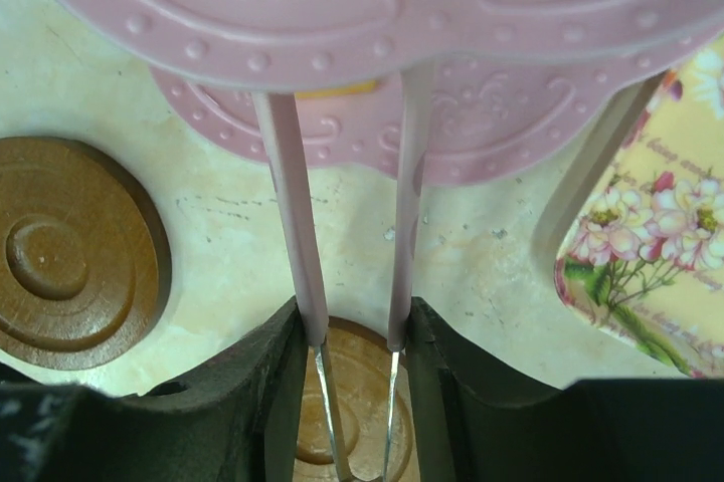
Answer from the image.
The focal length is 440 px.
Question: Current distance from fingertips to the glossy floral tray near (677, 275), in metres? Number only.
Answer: 0.132

